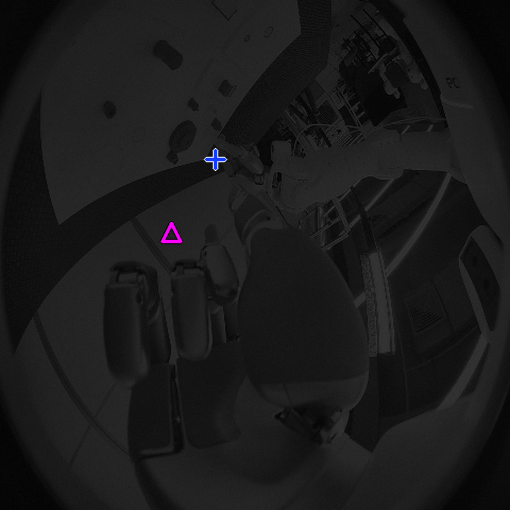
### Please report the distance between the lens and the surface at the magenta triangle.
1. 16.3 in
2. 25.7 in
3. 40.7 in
3.

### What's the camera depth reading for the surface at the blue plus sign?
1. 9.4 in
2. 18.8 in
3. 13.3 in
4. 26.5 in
2.

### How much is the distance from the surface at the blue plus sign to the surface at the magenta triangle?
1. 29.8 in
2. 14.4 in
1.

